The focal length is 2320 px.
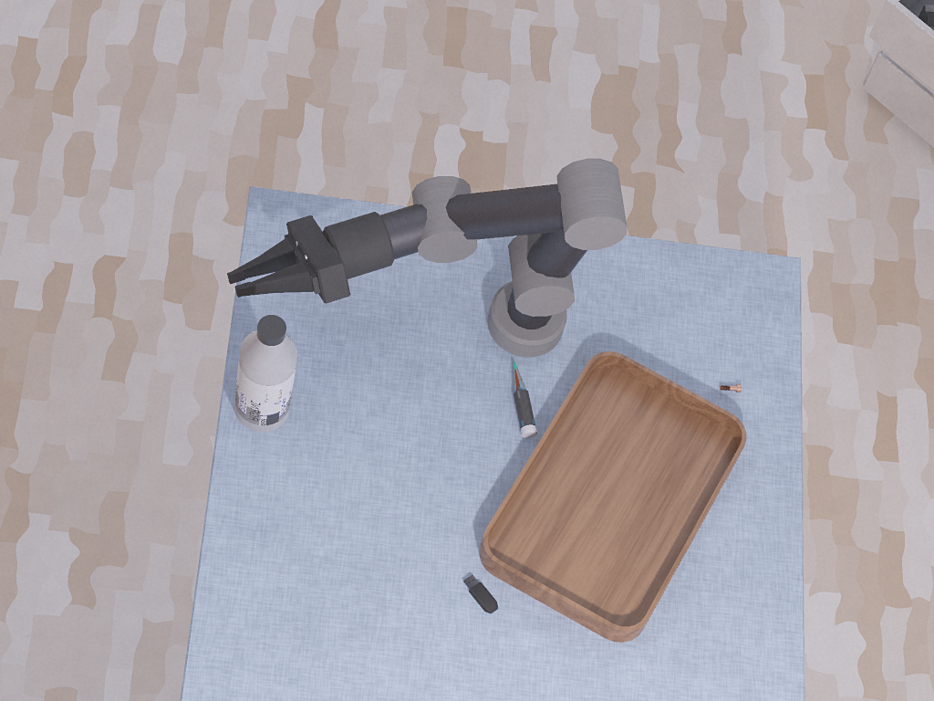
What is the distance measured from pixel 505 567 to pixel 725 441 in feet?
1.03

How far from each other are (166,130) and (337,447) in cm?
126.5

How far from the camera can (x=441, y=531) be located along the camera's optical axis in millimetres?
2497

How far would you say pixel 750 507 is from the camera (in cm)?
256.3

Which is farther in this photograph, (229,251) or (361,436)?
(229,251)

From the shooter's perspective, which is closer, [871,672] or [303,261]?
[303,261]

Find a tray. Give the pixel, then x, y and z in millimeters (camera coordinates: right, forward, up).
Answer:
(613,496), at (160, 2543, -160)

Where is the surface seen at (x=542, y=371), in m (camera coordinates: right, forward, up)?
(0.085, 2.613, -0.023)

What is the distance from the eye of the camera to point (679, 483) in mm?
2563

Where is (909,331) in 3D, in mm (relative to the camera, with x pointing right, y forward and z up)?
(700, 3667, 30)

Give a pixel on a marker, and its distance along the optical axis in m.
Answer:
[524,406], 2.567 m

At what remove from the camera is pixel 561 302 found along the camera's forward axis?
2529 mm

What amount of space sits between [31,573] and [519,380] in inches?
39.14

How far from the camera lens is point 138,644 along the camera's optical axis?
3234mm

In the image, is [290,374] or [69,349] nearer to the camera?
[290,374]

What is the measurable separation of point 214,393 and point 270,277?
0.98 m

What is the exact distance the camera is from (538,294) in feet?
8.23

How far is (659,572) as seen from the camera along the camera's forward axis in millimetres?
2505

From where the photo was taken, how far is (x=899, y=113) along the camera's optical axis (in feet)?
12.65
